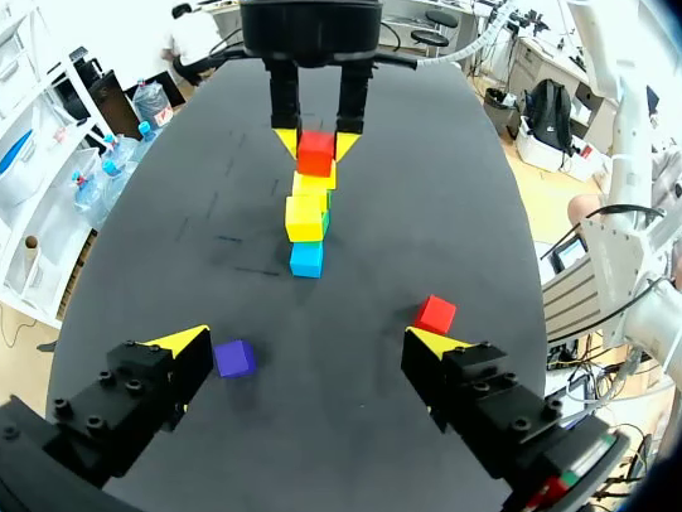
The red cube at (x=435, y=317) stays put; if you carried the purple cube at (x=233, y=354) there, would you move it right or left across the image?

right

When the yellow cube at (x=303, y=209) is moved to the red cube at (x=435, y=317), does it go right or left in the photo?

right

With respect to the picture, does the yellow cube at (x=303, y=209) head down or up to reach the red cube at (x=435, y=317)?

down

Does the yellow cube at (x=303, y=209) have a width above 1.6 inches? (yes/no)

no

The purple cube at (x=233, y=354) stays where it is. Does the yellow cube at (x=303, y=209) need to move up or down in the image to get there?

down

